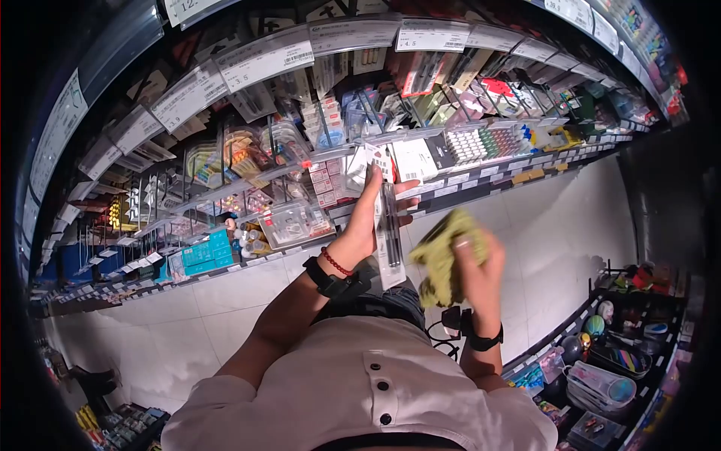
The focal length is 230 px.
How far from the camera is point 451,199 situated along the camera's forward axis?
123.0 cm

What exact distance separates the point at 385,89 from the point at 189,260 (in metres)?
1.274

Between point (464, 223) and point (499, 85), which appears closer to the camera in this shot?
point (464, 223)

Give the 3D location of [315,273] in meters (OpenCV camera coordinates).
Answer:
(-0.072, 0.067, 0.312)

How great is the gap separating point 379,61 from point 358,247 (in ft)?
1.195

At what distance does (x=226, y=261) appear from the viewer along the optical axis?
102.4 cm

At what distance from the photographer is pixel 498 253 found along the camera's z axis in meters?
0.231

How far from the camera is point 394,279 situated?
32.7 cm

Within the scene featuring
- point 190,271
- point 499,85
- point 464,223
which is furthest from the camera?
point 190,271

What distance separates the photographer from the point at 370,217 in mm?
306

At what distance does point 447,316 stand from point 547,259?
1.630 m

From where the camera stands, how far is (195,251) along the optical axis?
1.017 metres

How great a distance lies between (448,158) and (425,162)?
88 mm

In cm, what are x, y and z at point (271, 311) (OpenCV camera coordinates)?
(-14.5, 13.1, 31.4)

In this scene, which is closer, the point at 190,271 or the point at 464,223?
the point at 464,223

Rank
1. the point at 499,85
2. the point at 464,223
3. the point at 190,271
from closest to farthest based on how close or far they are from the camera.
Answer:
1. the point at 464,223
2. the point at 499,85
3. the point at 190,271

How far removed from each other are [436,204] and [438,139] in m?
0.586

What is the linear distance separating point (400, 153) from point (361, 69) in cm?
32.4

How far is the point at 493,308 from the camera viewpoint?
0.247m

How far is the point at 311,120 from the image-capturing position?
1.451 ft

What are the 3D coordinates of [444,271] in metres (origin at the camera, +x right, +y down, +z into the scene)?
(0.092, 0.055, 0.263)

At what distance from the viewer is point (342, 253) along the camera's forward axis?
0.306 metres
